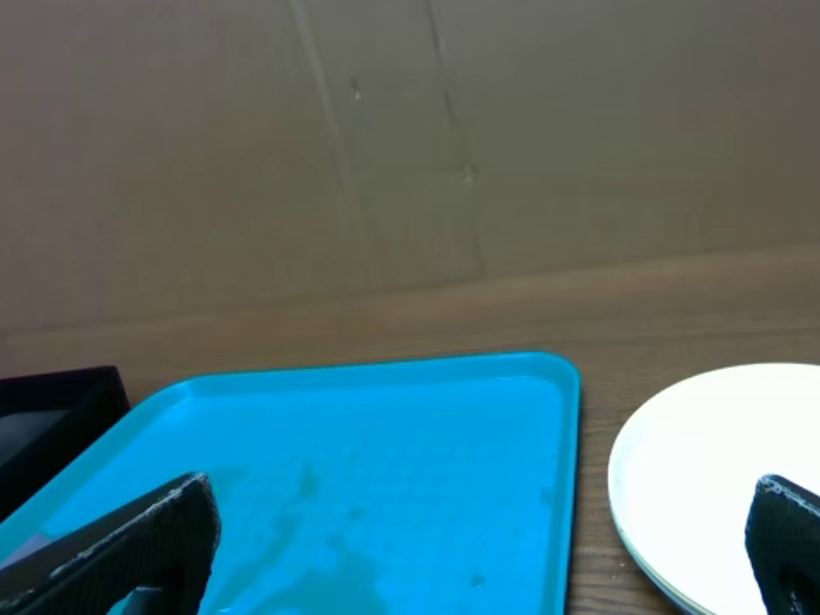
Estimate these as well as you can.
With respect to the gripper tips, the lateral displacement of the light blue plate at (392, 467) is 6.3 centimetres left.
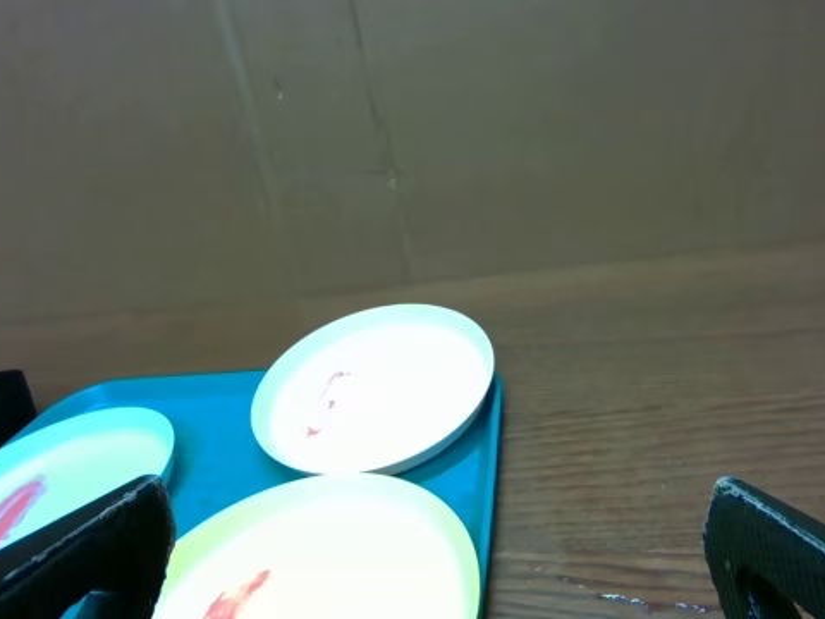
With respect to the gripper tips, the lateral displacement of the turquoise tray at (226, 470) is 15.4 centimetres left.
